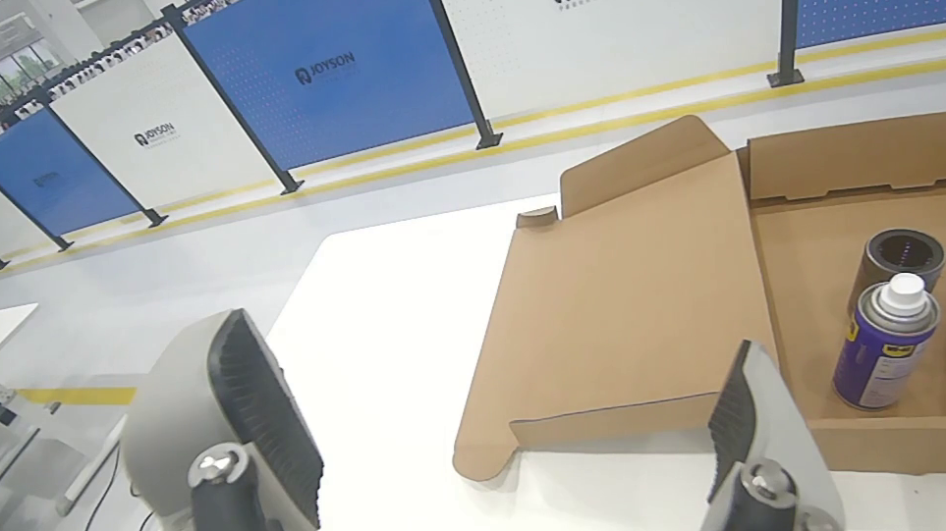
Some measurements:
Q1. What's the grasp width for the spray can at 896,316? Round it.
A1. Close to 4 cm.

